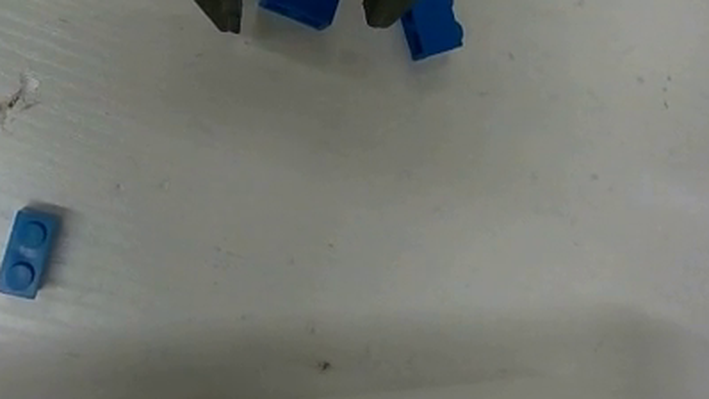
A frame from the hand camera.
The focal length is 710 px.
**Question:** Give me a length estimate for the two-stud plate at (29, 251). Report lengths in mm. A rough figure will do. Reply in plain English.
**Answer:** Roughly 17 millimeters at its longest.

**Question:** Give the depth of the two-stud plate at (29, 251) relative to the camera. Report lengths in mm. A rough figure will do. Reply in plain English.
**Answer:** About 135 millimeters from the camera.

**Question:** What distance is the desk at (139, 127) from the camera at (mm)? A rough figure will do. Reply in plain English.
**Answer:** Its depth is about 150 millimeters.

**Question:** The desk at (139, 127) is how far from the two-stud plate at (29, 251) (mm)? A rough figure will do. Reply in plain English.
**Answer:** The distance is about 33 millimeters.

